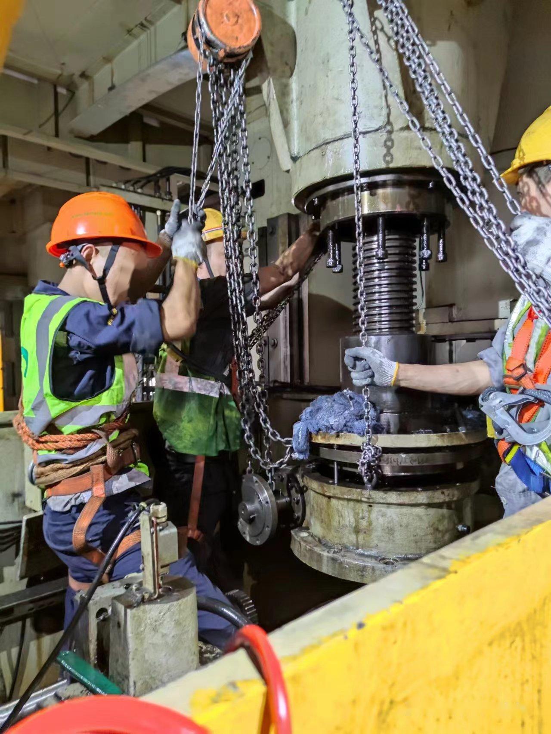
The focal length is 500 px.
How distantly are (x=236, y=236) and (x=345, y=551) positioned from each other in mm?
1289

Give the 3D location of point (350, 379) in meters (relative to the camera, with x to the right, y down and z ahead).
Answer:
(0.34, 0.06, 2.25)

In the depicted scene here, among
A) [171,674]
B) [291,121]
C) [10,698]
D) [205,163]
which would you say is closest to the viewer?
[171,674]

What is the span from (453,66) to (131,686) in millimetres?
2174

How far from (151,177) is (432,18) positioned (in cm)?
306

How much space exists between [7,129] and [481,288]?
4118mm

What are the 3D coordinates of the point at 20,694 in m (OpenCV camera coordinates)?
(-1.25, 1.61, 2.44)

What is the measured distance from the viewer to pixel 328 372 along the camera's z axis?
3.40 meters

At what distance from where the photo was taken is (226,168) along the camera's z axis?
1.88 metres

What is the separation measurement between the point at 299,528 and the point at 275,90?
181 cm

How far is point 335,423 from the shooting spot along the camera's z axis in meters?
1.91

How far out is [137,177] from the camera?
5.40 m

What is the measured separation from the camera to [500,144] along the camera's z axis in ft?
8.89

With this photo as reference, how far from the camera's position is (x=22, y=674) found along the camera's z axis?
2424mm

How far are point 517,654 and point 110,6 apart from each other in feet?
14.0

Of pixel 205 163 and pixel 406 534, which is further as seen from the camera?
pixel 205 163

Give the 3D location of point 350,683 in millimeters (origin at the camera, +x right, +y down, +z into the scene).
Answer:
(103, 438, 689)

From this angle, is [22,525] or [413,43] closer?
[413,43]

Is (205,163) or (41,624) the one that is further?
(205,163)

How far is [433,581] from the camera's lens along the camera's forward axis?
777mm

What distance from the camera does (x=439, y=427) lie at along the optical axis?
203 cm

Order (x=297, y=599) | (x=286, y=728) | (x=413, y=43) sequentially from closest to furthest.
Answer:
(x=286, y=728), (x=413, y=43), (x=297, y=599)

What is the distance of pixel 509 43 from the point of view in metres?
2.61
